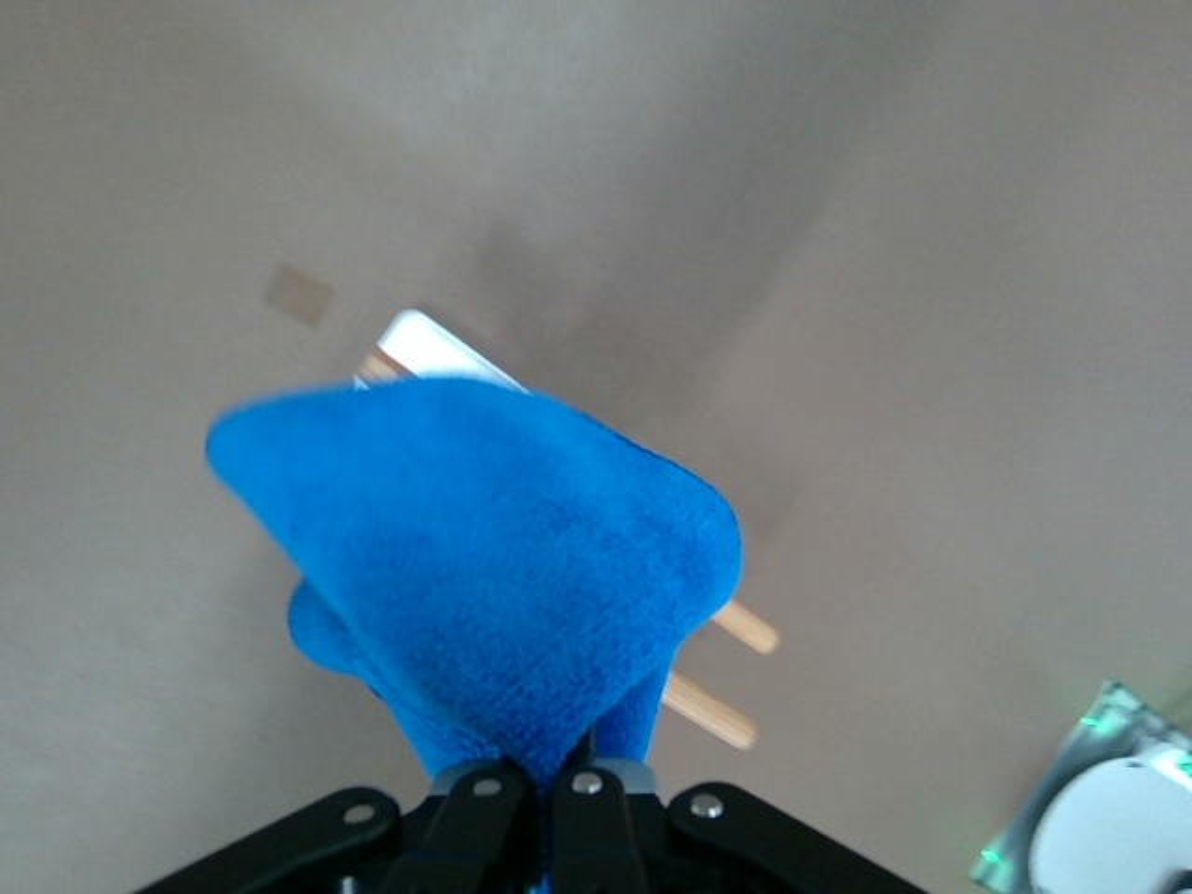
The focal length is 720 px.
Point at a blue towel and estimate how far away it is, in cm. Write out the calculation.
Position in the image: (511, 567)
Opposite edges: (376, 690), (532, 395)
Apparent span = sqrt((532 - 376)^2 + (690 - 395)^2) = 334 px
True span: about 7.2 cm
Depth = focal length * true span / apparent span = 720 * 7.2 / 334 = 15.5 cm
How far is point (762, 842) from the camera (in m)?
0.100
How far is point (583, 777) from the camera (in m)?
0.119
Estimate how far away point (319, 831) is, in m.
0.105
